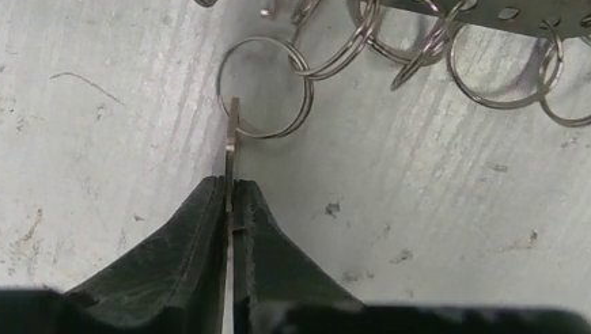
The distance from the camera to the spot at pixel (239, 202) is 0.126 m.
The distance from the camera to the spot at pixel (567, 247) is 0.153 m.
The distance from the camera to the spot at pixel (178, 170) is 0.151 m.
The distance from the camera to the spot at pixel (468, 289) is 0.160 m.
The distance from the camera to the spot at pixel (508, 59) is 0.135 m.
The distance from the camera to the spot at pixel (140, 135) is 0.147 m.
